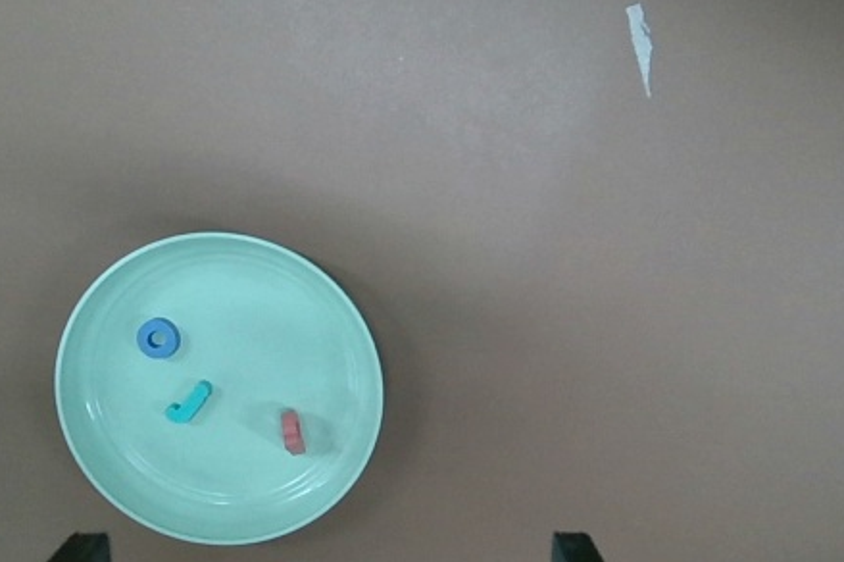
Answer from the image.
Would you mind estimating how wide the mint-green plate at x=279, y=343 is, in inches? 7.8 inches
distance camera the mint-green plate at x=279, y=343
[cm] 46.8 centimetres
